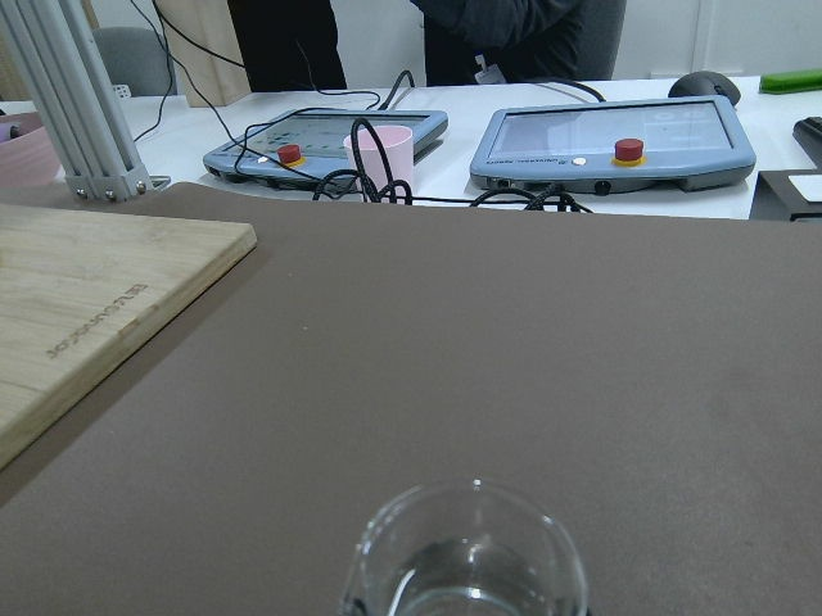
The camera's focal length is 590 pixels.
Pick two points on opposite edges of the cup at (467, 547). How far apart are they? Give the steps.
True size ≈ 7.4 cm
Endpoints: (357, 547), (573, 547)
Size in pixels = 573 - 357 = 216 px
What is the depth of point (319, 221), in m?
0.438
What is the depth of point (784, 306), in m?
0.294
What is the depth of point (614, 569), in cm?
19.5
